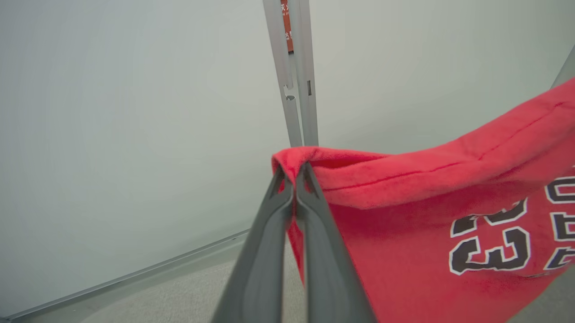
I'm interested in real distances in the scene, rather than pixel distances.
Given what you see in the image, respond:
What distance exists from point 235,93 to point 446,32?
49.9 centimetres

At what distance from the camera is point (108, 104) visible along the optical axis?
396mm

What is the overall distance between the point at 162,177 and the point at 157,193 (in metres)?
0.053

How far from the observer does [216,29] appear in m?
0.375

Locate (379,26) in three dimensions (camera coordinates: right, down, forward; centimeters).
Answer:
(18.9, -26.2, 44.2)

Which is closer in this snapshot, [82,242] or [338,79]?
[338,79]

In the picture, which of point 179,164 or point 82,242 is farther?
point 82,242

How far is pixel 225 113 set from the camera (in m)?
0.466

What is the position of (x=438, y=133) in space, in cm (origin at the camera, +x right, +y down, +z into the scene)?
(47.9, -6.5, 68.3)

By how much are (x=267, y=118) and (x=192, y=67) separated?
0.595ft

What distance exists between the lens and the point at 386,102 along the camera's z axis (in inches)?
21.95

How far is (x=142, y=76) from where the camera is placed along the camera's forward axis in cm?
38.5

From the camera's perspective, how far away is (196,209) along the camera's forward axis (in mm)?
599

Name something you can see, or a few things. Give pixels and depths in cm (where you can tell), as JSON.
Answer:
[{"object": "garment", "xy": [404, 251]}, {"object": "orange label", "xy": [286, 23], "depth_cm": 40.0}, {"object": "grey metal post", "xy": [304, 89], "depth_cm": 48.3}, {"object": "pale wall", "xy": [112, 134], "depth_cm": 42.8}]

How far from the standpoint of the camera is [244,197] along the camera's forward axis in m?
0.622

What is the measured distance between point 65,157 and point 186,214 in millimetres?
292

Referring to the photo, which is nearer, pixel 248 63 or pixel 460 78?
pixel 248 63

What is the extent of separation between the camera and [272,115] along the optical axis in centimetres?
49.8
